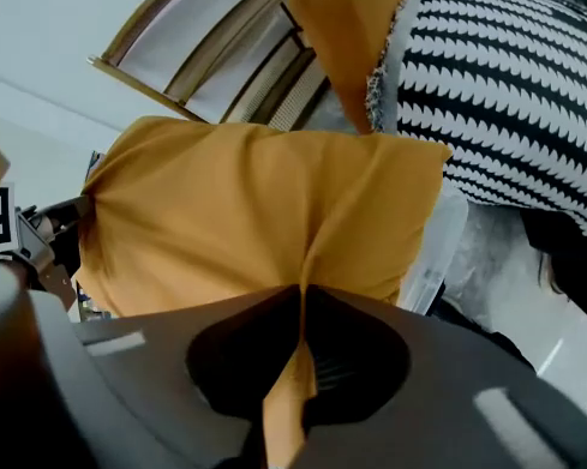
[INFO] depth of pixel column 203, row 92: 56 centimeters
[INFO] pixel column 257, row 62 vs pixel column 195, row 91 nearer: Pixel column 195, row 91
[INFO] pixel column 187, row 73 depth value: 41 centimeters
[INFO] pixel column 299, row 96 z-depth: 56 centimeters
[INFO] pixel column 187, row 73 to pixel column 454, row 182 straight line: 84 centimeters
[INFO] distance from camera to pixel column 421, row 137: 25 centimeters
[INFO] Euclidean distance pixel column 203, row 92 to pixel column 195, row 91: 33 centimeters
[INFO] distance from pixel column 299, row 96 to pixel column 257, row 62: 32 centimeters
